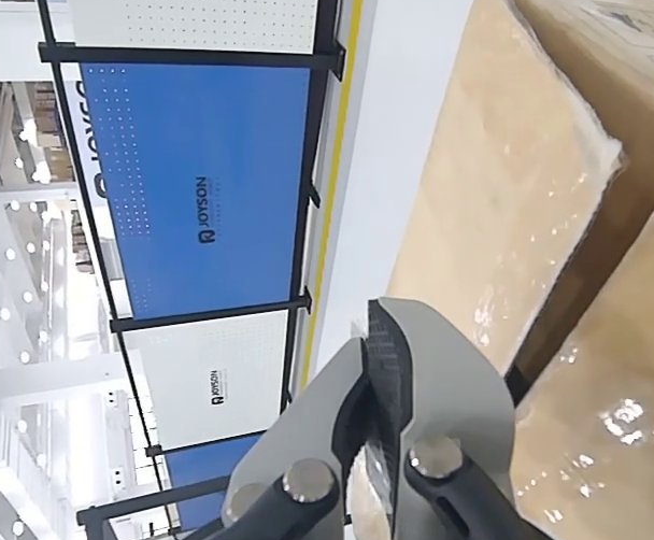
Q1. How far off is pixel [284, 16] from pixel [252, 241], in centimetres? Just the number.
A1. 105.7

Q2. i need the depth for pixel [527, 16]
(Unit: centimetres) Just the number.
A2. 15.5

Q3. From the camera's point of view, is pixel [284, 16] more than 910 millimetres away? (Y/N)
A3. Y

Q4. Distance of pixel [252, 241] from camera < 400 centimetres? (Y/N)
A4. Y

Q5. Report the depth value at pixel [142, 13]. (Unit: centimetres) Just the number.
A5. 208.3

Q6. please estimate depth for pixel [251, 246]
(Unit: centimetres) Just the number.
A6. 273.9

